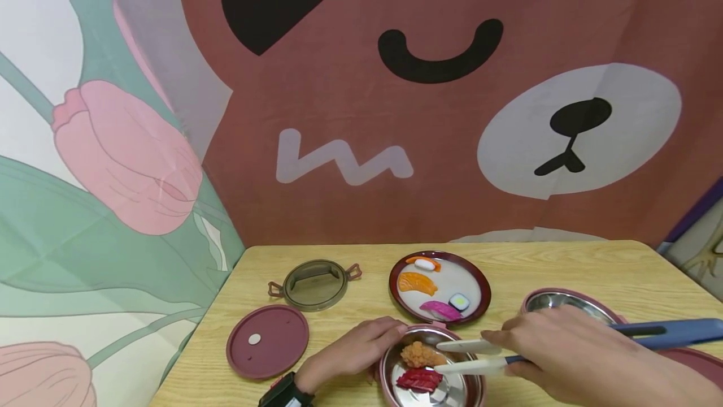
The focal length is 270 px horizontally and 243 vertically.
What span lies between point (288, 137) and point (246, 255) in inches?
15.33

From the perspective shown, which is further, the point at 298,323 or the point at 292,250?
the point at 292,250

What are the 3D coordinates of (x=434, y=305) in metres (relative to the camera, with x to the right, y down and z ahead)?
(0.142, 0.212, 0.500)

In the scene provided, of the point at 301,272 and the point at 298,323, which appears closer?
the point at 298,323

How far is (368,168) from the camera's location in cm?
54.9

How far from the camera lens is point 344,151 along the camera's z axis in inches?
21.07

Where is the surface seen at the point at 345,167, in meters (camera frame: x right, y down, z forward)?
(-0.029, -0.085, 0.555)

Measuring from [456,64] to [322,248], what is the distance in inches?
21.23

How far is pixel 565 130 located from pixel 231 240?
76.1 centimetres

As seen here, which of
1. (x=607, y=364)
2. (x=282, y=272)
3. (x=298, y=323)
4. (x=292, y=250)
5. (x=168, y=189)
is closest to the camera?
(x=607, y=364)

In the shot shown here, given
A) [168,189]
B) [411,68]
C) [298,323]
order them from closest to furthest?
[411,68], [168,189], [298,323]

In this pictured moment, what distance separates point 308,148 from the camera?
545 mm

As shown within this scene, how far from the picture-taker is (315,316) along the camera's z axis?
53.6cm

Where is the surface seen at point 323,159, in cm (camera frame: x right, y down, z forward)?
(-7.4, -10.2, 55.4)

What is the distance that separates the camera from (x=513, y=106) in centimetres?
46.1

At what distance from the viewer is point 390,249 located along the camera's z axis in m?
0.677

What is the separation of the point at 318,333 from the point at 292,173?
36.0cm

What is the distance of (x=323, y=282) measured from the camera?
1.914 ft

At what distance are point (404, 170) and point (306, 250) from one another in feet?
1.187

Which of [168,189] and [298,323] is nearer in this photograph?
[168,189]

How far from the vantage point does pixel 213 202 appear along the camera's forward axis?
1.984 ft

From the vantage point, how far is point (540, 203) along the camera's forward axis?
58.8 centimetres

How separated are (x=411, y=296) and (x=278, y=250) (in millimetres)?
376
